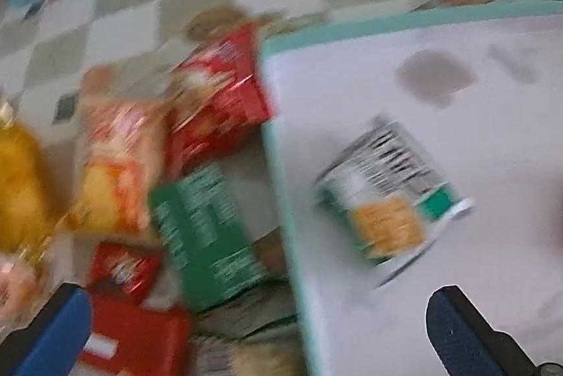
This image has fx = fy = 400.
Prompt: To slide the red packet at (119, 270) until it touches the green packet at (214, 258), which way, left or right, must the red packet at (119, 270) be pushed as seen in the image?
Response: right

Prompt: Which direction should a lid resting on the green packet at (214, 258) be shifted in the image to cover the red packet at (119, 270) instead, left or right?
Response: left

